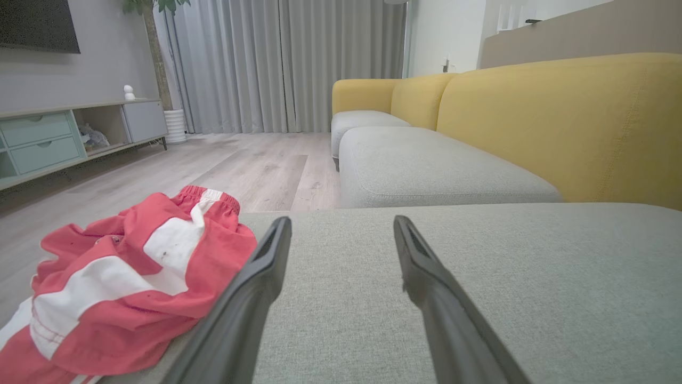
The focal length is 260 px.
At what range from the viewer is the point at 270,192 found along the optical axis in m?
1.535

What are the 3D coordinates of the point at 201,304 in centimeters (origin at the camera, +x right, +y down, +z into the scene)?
(-10.9, 7.9, 20.1)

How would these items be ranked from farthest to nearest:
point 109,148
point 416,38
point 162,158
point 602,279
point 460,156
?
point 416,38
point 162,158
point 109,148
point 460,156
point 602,279

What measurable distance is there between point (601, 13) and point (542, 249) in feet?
3.800

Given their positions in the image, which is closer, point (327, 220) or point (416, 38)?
point (327, 220)

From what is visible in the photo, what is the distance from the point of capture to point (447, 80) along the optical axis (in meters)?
1.567

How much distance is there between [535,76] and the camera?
0.854 m

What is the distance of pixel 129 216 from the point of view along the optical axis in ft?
0.789

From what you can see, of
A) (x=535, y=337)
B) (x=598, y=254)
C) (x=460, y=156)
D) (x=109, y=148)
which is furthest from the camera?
(x=109, y=148)

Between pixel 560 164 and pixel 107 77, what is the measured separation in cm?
323.3

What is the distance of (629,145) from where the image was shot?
1.893 ft

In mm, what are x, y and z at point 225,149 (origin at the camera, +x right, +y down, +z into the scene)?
(-1167, -546, 2614)

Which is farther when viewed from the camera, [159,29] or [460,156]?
[159,29]

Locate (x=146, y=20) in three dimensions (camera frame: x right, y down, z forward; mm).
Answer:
(-1900, -1795, 2429)

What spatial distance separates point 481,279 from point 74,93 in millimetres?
2901

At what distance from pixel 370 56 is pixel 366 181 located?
317.7cm

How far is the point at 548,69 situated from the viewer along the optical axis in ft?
2.681

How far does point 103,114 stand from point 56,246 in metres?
2.501

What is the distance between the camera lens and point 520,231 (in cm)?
36.8

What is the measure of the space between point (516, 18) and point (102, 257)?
2.180 meters

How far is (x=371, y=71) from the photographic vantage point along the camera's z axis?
3.370m

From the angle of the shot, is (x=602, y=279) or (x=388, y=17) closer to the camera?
(x=602, y=279)

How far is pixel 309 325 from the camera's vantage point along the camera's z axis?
0.751 feet
